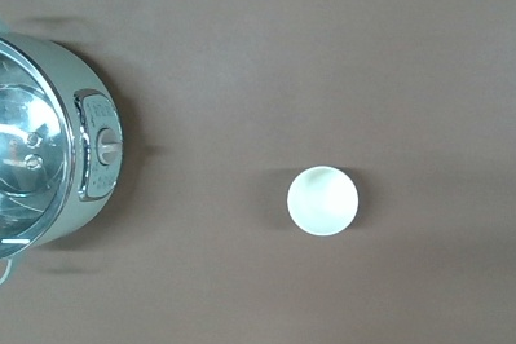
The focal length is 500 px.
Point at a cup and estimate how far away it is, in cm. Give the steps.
Position in the image: (323, 199)
Edges: (287, 201), (358, 201)
Span in the image = 358 - 287 = 71 px
Actual span ≈ 7.7 cm
Distance from the camera = focal length * actual span / span in the image = 500 * 7.7 / 71 = 54.2 cm
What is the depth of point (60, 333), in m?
0.678
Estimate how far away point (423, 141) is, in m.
0.615
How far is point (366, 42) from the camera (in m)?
0.600
